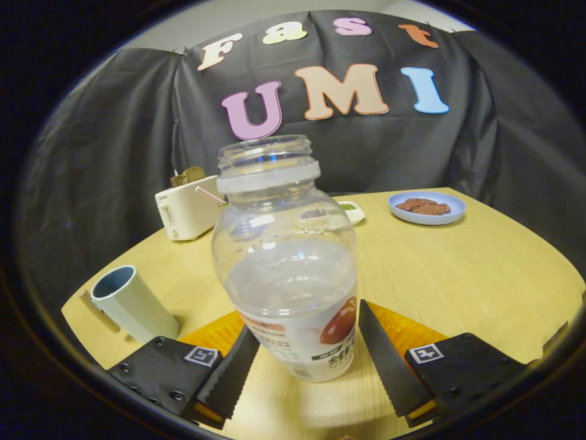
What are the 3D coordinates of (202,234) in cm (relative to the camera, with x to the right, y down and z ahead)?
(-25.0, 4.4, 51.3)

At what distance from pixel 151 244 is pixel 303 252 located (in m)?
0.667

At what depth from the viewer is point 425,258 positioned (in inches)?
9.15

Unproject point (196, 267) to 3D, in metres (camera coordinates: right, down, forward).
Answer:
(-0.184, 0.099, 0.339)

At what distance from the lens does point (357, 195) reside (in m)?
0.602

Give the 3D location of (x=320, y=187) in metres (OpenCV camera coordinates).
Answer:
(0.112, -0.151, 0.806)

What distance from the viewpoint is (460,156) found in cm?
55.2

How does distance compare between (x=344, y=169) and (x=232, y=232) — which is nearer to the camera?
(x=232, y=232)

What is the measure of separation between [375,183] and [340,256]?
746mm

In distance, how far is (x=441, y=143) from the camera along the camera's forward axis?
567 millimetres

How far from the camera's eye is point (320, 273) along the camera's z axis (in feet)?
0.226

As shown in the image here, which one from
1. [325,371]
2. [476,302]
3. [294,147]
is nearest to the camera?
[294,147]

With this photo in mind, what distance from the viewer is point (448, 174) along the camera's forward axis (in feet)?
1.972

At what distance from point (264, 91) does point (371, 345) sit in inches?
38.97

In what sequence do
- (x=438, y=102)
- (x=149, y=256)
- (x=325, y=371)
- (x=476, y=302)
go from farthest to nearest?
1. (x=438, y=102)
2. (x=149, y=256)
3. (x=476, y=302)
4. (x=325, y=371)

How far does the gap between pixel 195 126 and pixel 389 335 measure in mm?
1165

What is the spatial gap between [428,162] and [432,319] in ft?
2.375

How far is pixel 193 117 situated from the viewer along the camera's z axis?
84.8 centimetres

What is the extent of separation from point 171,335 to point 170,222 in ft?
1.291

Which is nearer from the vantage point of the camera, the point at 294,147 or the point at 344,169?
the point at 294,147

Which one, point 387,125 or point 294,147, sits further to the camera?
point 387,125

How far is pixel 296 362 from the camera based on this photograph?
0.086 meters

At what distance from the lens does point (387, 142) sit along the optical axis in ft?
2.161
